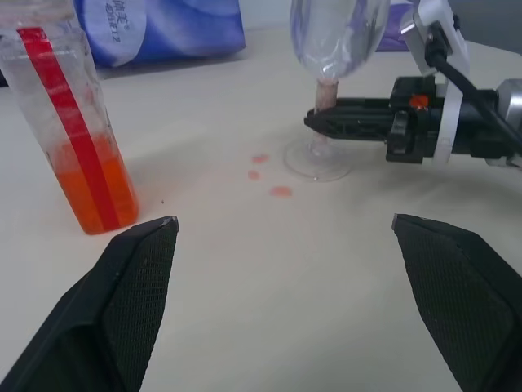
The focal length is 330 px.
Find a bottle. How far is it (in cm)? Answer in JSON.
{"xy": [46, 59], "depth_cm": 17.2}
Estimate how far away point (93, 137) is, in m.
0.206
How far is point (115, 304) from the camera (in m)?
0.062
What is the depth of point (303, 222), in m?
0.263
